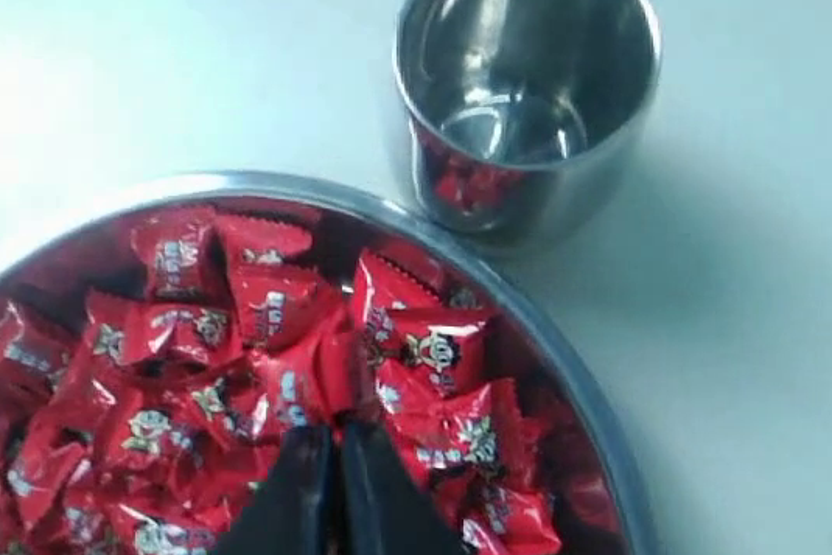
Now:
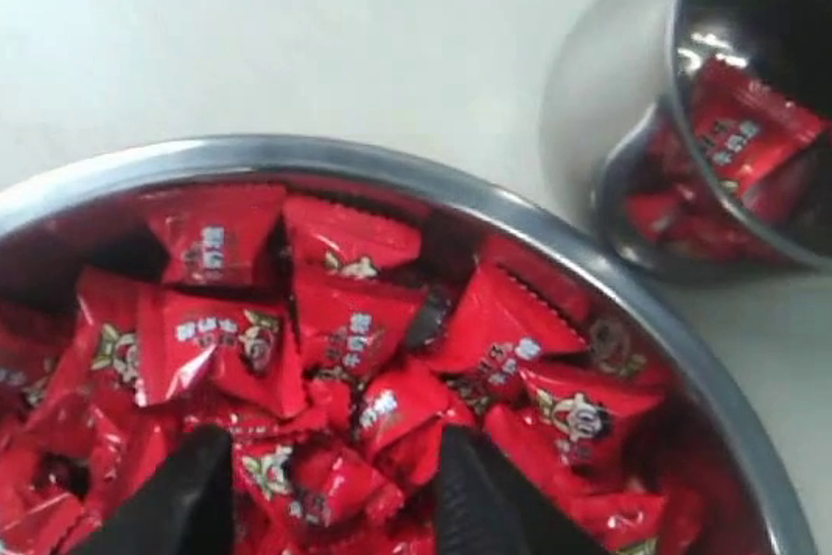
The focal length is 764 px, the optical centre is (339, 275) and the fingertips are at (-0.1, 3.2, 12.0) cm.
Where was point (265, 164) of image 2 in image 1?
[198, 191]
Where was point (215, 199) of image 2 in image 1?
[169, 220]
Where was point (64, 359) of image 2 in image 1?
[76, 355]
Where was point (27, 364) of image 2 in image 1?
[50, 355]
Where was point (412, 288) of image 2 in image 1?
[306, 269]
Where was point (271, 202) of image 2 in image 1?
[206, 219]
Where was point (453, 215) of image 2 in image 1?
[325, 211]
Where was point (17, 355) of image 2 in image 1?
[43, 346]
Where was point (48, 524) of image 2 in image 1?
[61, 464]
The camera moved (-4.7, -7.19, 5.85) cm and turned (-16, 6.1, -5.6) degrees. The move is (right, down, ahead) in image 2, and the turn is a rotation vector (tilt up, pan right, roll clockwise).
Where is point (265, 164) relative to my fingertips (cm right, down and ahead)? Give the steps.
Same point in image 1: (198, 191)
Lens distortion: small
Without the rotation = (198, 191) rotated by (16, -6.1, 5.6) degrees = (118, -63)
Shift in y = -63 − 164 = -227 px
Pixels from centre = -63 − 275 = -338 px
Depth = (focal length × move down − pixels from centre × move ahead) / shift = (764 × (-7.19) − (-338) × 5.85) / (-227) = (-5493.16 − (-1977.3)) / (-227) = -3515.86 / (-227) = 15.5 cm
Right of the camera = (x − centre x) × depth / focal length = (265 − 339) × 15.5 / 764 = -1.5 cm
Down from the camera = (y − centre y) × depth / focal length = (164 − 275) × 15.5 / 764 = -2.3 cm
Offset = (right, down, depth) − fingertips = (-1.5, -2.3, 15.5) − (-0.1, 3.2, 12.0) = (-1.4, -5.5, 3.5) cm
Would closing now pinch that exact spot? no
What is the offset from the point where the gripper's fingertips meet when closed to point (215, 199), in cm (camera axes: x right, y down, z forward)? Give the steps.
Same point in image 1: (169, 220)
Lens distortion: small
Without the rotation = (169, 220) rotated by (16, -6.1, 5.6) degrees = (84, -33)
Shift in y = -33 − 199 = -232 px
Pixels from centre = -33 − 275 = -308 px
Depth = (focal length × move down − pixels from centre × move ahead) / shift = (764 × (-7.19) − (-308) × 5.85) / (-232) = (-5493.16 − (-1801.8)) / (-232) = -3691.36 / (-232) = 15.9 cm
Right of the camera = (x − centre x) × depth / focal length = (215 − 339) × 15.9 / 764 = -2.6 cm
Down from the camera = (y − centre y) × depth / focal length = (199 − 275) × 15.9 / 764 = -1.6 cm
Offset = (right, down, depth) − fingertips = (-2.6, -1.6, 15.9) − (-0.1, 3.2, 12.0) = (-2.5, -4.8, 3.9) cm
Would closing now pinch that exact spot? no
